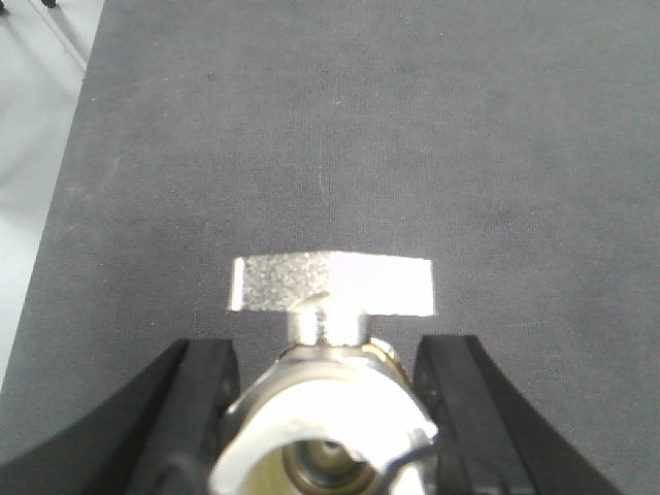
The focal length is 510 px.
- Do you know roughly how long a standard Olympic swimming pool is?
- An Olympic swimming pool is 50 metres long.
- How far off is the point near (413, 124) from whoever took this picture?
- 467 mm
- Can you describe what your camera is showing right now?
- A shiny metal valve with a flat handle sits between two black gripper fingers, above a plain dark grey surface.
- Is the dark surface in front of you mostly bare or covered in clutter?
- Mostly bare
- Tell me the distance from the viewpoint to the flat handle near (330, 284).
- 109 mm
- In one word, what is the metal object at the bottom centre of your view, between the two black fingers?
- Valve
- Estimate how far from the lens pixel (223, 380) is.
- 97 mm
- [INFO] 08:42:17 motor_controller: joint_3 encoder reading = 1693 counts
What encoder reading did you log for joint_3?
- The logged encoder reading for joint_3 was 1693 counts.
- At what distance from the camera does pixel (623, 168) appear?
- 435 mm
